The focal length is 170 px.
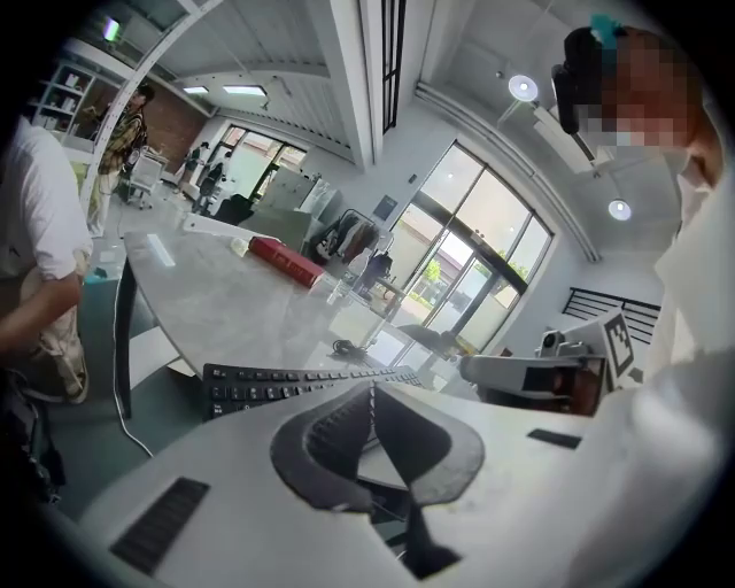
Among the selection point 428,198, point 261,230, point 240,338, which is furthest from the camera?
point 428,198

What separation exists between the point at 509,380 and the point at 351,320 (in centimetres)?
48.8

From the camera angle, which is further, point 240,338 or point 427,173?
point 427,173

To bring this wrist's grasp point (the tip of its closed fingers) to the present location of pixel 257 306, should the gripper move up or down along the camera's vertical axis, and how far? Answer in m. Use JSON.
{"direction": "up", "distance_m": 0.036}

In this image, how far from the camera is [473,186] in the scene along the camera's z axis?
314.7 centimetres

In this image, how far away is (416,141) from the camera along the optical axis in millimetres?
2843

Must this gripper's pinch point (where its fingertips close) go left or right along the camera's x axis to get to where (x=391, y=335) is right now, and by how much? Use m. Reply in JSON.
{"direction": "right", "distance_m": 0.078}

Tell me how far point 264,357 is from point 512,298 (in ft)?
15.881

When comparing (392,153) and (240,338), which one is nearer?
(240,338)

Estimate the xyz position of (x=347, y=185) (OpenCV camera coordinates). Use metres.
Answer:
(-0.432, -2.195, 3.033)

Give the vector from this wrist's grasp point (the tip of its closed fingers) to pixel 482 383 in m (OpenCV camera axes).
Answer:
(0.092, 0.022, 0.018)

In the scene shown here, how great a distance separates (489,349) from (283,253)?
4.398 meters

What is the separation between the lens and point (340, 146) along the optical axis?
2842 mm

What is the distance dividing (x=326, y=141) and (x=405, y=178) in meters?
1.852

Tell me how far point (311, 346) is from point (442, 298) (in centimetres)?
369.2

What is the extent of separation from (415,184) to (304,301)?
11.642ft

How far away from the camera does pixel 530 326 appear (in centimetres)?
322.4

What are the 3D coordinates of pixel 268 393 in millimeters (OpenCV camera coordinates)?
(-112, 106, 161)

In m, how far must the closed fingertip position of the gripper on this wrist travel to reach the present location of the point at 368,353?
0.333

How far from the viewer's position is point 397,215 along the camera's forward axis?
310.7cm

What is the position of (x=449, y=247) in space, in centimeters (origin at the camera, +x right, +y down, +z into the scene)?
(170.5, -106.4, 342.1)

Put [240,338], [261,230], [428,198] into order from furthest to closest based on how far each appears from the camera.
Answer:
[428,198], [261,230], [240,338]

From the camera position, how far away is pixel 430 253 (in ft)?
11.316

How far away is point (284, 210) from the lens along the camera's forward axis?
2672mm

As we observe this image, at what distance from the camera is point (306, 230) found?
266.9 cm

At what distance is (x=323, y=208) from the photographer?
9.245ft
